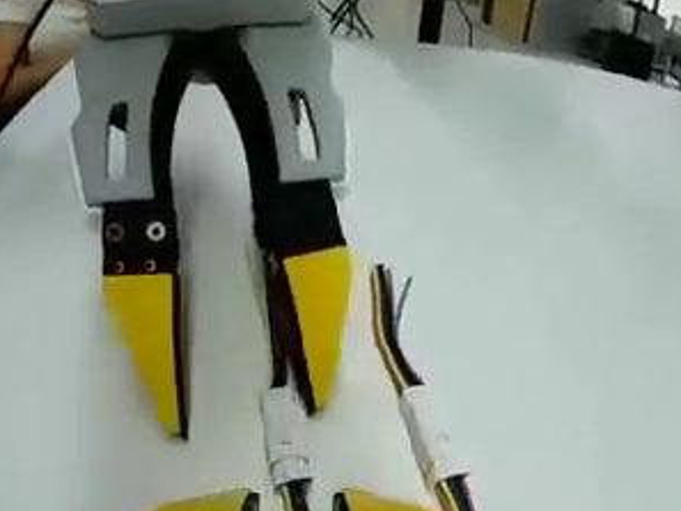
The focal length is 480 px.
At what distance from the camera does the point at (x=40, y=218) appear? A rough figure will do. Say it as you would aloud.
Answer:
twenty-one centimetres
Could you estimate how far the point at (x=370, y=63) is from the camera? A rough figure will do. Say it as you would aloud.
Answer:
forty-six centimetres
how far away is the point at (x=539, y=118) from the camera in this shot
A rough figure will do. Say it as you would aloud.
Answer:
thirty-eight centimetres
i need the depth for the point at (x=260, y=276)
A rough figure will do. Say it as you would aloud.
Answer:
nineteen centimetres
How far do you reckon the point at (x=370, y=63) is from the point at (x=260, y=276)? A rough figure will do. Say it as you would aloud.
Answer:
thirty-four centimetres
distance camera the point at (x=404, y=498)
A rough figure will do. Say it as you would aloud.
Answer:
twelve centimetres
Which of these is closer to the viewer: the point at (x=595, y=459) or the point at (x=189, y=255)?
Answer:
the point at (x=595, y=459)
